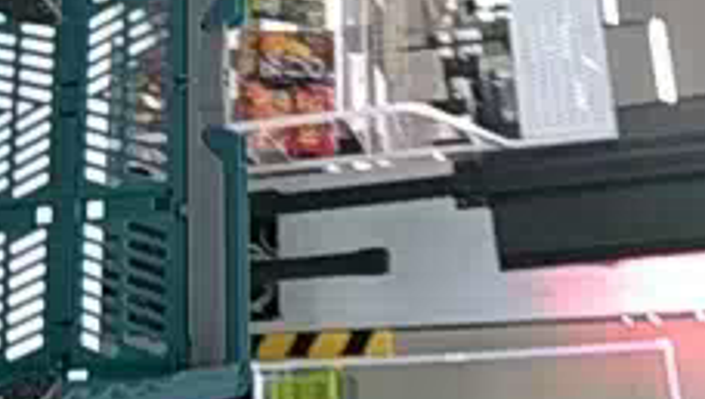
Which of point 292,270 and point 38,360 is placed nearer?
point 38,360

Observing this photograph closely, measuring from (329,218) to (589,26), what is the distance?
1.144m

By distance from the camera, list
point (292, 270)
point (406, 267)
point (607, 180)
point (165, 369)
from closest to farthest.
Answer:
point (165, 369)
point (607, 180)
point (292, 270)
point (406, 267)

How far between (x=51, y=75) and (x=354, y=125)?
3.113ft

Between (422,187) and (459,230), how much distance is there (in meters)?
0.776

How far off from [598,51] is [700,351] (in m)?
1.004

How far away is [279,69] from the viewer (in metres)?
1.599

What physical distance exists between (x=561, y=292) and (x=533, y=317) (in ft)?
0.378

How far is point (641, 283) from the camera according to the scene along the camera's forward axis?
2.056 meters

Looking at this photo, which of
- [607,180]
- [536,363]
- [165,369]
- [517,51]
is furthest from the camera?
[536,363]

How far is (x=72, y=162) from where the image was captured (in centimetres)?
49.8

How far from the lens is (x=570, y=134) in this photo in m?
1.448

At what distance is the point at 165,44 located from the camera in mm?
496

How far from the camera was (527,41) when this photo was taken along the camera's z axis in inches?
59.63

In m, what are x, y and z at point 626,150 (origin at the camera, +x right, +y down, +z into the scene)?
(0.562, -0.102, 1.396)

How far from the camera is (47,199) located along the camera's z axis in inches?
19.64

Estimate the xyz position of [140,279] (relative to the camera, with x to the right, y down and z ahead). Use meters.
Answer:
(-0.153, 0.058, 0.480)

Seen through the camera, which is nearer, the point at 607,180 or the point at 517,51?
the point at 607,180

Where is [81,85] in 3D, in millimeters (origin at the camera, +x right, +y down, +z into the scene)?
(-207, -88, 506)

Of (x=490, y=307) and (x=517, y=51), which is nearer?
(x=517, y=51)

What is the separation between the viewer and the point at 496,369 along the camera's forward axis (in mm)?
2078

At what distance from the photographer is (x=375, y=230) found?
2286 millimetres

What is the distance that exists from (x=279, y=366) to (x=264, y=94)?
32.66 inches
